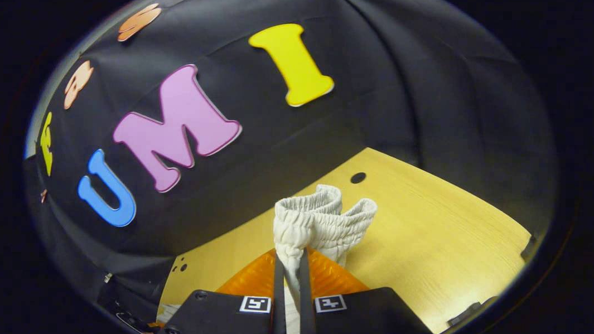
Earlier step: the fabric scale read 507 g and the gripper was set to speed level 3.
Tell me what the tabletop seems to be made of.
It seems to be made of light-coloured wood or a wood-look laminate.
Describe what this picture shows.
A fisheye view shows a gripper with orange fingers holding a gathered off-white cloth item over a pale wooden table, with colourful letters on a black backdrop behind it.
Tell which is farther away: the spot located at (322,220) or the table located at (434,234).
The table.
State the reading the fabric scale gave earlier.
507 g
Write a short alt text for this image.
A gripper holds bunched off-white fabric above a wooden table, in front of colourful letters on black cloth.
